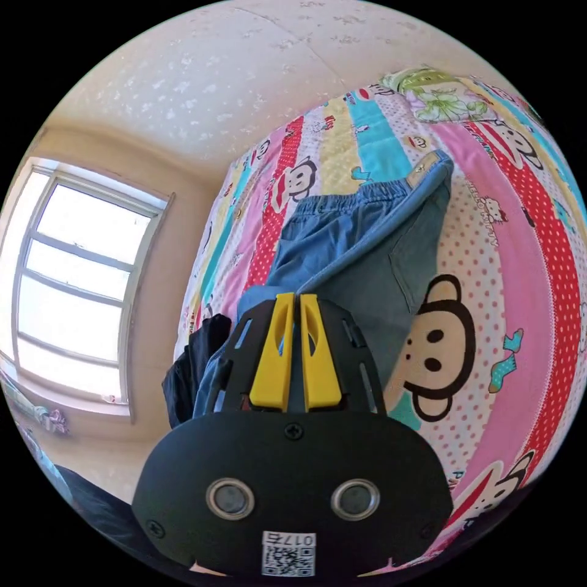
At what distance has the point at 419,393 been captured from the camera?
20.5 centimetres

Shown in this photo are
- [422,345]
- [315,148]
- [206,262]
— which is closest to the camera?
[422,345]

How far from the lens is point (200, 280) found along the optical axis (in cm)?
82.0

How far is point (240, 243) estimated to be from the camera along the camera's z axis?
635mm

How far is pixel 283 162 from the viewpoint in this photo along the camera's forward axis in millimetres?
607

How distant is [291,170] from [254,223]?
0.256 meters

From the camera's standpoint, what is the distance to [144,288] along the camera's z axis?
1.096m

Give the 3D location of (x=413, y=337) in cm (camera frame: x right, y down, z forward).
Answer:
(19.0, 5.9, 23.2)

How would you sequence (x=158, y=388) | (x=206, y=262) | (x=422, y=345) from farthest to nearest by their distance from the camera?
(x=158, y=388)
(x=206, y=262)
(x=422, y=345)

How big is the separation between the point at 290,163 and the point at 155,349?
1653 mm

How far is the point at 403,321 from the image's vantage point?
242mm

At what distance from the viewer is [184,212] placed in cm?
126.4

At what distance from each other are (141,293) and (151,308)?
0.157m

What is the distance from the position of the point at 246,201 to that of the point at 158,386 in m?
1.687

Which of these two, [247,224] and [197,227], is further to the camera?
[197,227]

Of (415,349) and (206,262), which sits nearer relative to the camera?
(415,349)

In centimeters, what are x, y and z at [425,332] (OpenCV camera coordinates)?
(20.6, 5.0, 22.0)

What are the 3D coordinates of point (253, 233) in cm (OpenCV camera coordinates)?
(-15.2, -24.6, 59.3)

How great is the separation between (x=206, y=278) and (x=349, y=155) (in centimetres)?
76.9

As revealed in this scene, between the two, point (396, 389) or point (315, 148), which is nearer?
point (396, 389)

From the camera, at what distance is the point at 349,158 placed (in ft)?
1.271

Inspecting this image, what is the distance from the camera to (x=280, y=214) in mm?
516
